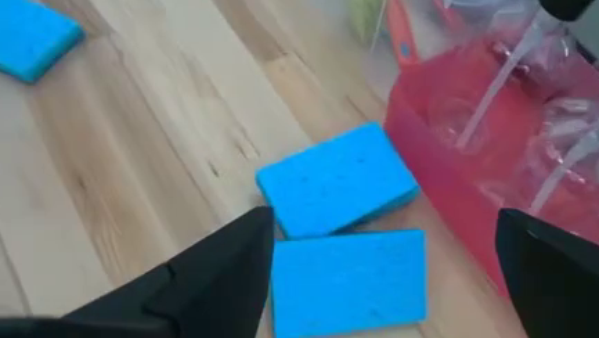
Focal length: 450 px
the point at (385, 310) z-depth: 11.7 inches
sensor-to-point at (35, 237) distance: 12.2 inches
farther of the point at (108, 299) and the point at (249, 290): the point at (249, 290)
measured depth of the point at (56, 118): 13.8 inches
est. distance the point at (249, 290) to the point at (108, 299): 1.1 inches
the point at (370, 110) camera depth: 15.6 inches
